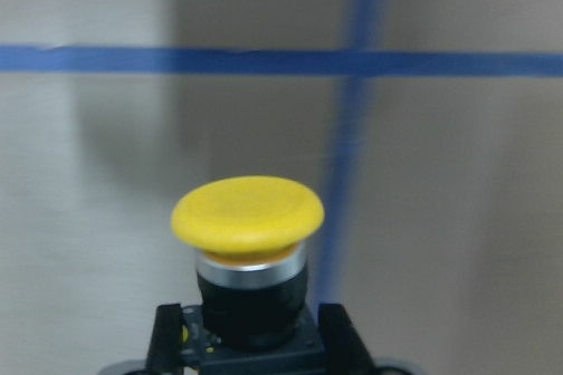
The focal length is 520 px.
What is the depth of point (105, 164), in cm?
22.0
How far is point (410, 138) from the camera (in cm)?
22.8
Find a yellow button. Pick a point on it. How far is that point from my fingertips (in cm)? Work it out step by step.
Where the fingertips would meet: at (248, 335), depth: about 16.0 cm
Yellow button: at (239, 214), depth: about 13.4 cm
Ahead = object depth - fingertip depth = 13.4 - 16.0 = -2.6 cm
Right of the fingertips: about -0.4 cm
Down from the fingertips: about -4.1 cm
Straight-line distance = sqrt(ahead^2 + right^2 + down^2) = sqrt((-2.6)^2 + (-0.4)^2 + (-4.1)^2) = 4.9 cm
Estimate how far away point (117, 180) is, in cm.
22.2
